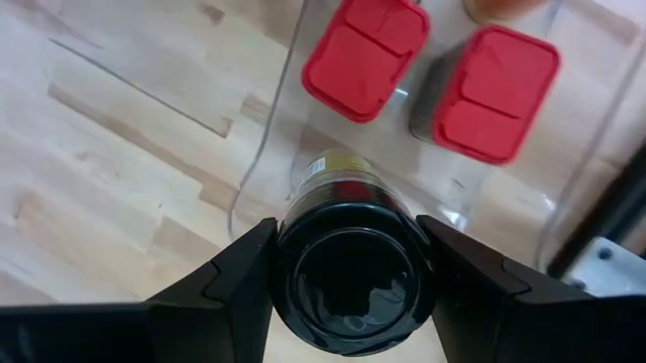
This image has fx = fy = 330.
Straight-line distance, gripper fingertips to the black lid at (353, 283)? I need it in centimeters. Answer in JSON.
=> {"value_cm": 2.5}
